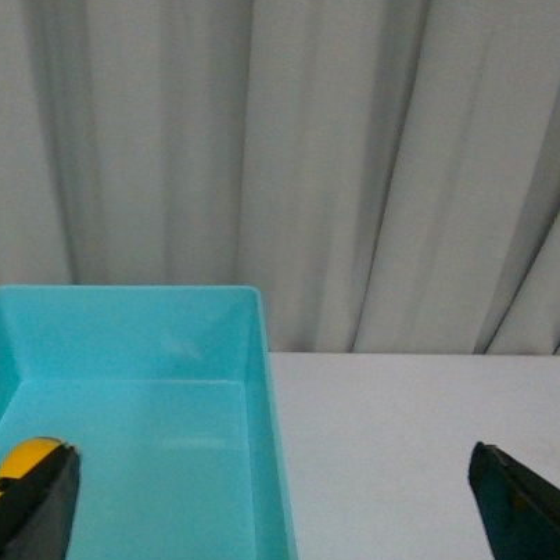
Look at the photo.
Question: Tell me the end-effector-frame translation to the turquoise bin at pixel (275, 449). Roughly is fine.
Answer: 2 cm right, 14 cm down and 16 cm forward

